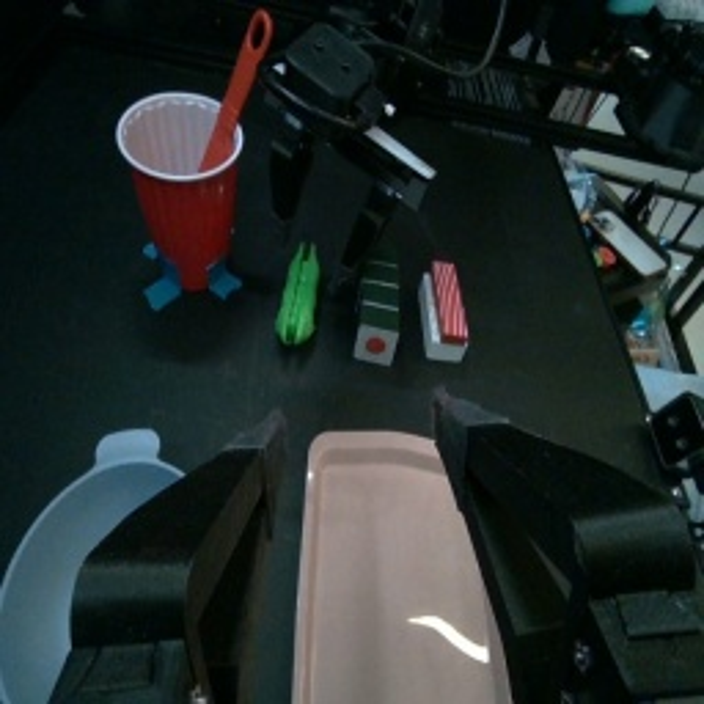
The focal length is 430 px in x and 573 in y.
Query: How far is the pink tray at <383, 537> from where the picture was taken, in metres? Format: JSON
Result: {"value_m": 0.338}
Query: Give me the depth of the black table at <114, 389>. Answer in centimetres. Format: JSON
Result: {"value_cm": 36.1}
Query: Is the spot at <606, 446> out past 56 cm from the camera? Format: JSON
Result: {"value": false}
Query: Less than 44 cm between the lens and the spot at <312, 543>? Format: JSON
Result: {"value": true}
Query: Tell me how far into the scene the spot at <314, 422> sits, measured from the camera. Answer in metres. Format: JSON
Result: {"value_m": 0.376}
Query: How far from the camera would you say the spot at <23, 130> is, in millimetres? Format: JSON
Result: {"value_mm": 490}
